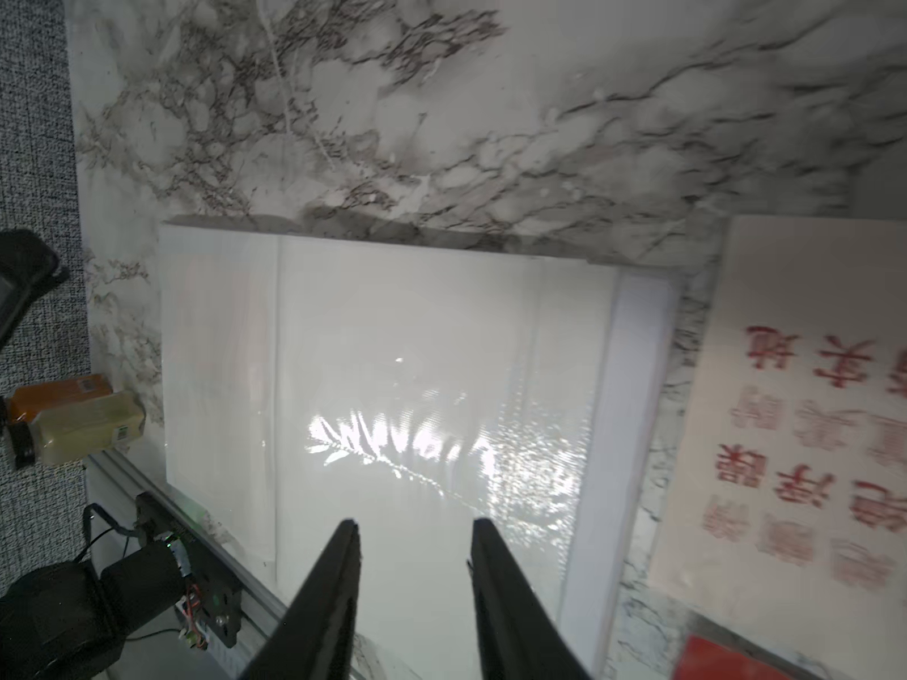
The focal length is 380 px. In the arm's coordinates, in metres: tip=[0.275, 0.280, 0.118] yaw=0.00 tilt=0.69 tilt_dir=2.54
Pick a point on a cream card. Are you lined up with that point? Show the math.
Cream card: pixel (830, 412)
Where the gripper would land if it went straight down: (538, 429)
Offset right in the picture ≈ 0.095 m
Offset up in the picture ≈ 0.022 m
Picture right, in the arm's axes = (cos(yaw), sin(yaw)) = (cos(0.00), sin(0.00)) = (1.000, 0.000)
Picture up, in the arm's axes = (-sin(yaw), cos(yaw)) = (0.000, 1.000)
Move = offset right × picture right + offset up × picture up = 0.095 × (1.000, 0.000) + 0.022 × (0.000, 1.000) = (0.095, 0.022) m
New position = tip + move = (0.275, 0.280) + (0.095, 0.022) = (0.370, 0.302) m
Length of the move = √(0.095² + 0.022²) = 0.098 m
Lined up (within 0.02 m)? 0.098 ≥ 0.02, so no
